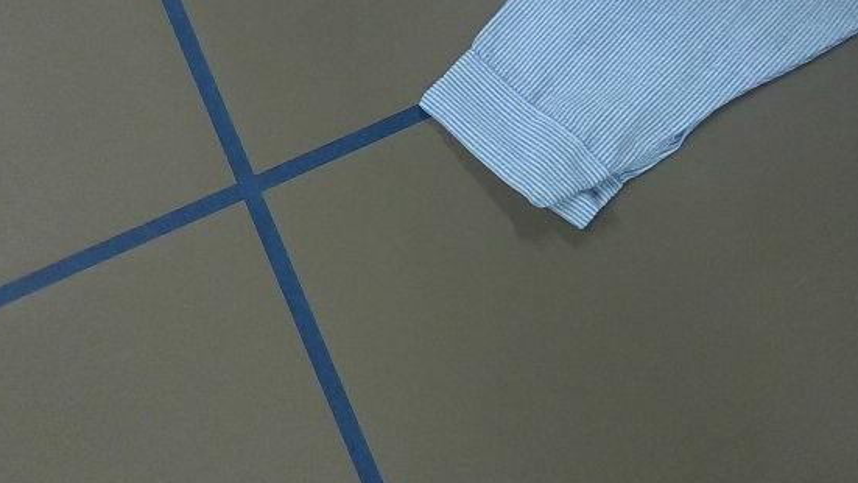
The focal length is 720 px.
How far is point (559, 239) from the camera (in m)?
0.394
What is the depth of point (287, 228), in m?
0.389
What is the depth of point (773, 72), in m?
0.413
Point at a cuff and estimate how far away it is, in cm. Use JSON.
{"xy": [533, 153], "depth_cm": 39.0}
